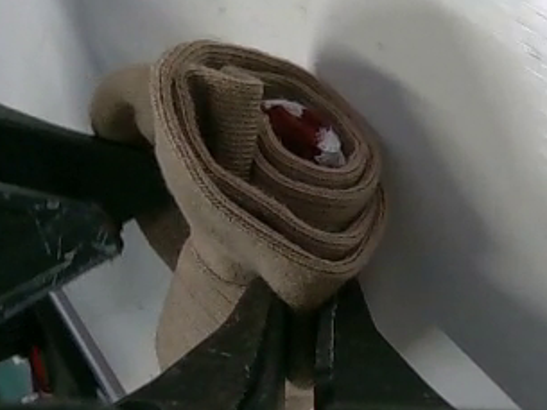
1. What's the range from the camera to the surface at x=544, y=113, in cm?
About 10.8 centimetres.
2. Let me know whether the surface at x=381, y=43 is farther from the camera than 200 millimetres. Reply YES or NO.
NO
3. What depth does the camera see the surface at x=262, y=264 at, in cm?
I'd estimate 12.4 centimetres.
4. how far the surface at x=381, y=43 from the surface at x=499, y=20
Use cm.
roughly 2.9 centimetres
